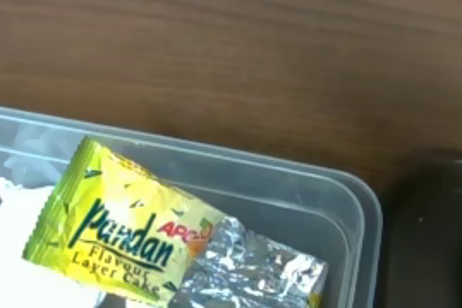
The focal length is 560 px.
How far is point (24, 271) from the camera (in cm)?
26.4
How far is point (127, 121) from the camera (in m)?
0.352
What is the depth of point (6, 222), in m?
0.288
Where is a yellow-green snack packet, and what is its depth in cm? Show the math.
Location: (121, 234)
Opposite edges: (50, 195), (184, 268)
Size in the image = sqrt((184 - 50)**2 + (268 - 195)**2) = 153 px
True size ~ 6.4 cm
Distance from the camera = focal length * true size / size in the image = 560 * 6.4 / 153 = 23.4 cm
